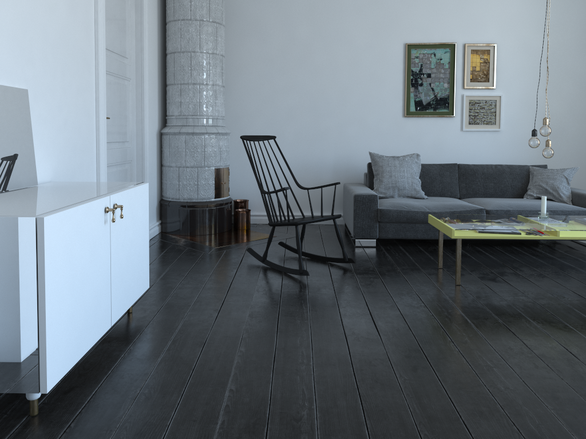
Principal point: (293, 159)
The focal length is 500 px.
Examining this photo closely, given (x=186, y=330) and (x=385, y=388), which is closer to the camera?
(x=385, y=388)

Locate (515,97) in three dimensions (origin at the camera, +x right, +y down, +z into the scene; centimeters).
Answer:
(247, -69, 560)

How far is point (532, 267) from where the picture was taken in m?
3.90

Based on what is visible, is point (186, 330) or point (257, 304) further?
point (257, 304)

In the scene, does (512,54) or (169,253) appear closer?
(169,253)

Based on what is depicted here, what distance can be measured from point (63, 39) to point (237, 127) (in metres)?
2.75

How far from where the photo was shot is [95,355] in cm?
230

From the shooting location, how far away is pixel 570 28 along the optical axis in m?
5.56

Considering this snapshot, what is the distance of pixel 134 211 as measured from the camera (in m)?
2.65

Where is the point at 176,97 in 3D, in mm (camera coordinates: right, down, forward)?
(-1165, -621, 5041)

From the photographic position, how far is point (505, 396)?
6.44 ft

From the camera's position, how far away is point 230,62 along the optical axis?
18.4ft

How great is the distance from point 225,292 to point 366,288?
0.92 meters

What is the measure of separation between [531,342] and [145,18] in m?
3.92

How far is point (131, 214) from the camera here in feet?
8.55

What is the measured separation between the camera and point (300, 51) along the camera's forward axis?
5.60 metres

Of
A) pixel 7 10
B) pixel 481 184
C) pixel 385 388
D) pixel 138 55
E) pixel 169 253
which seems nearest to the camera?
pixel 385 388

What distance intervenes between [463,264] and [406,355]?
72.6 inches

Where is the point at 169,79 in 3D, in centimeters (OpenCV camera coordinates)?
(-125, -81, 510)

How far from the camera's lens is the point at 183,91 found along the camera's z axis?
16.4 feet

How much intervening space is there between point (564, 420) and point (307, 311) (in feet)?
4.62

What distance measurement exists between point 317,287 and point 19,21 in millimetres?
2335

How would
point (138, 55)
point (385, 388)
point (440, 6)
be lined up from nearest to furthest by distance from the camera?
1. point (385, 388)
2. point (138, 55)
3. point (440, 6)
